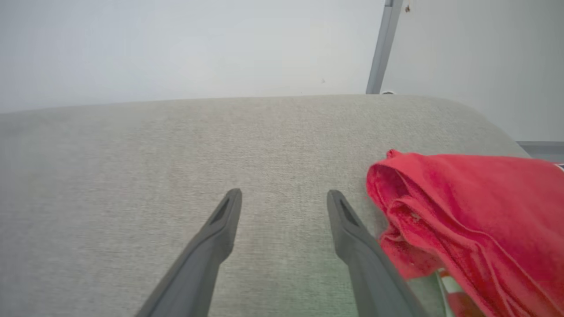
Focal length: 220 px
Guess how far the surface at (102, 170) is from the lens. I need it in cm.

21.7

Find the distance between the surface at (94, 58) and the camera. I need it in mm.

458

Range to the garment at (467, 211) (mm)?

134

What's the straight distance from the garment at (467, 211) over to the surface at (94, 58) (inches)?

26.2

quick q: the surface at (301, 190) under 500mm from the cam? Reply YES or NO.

YES

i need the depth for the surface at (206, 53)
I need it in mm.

460

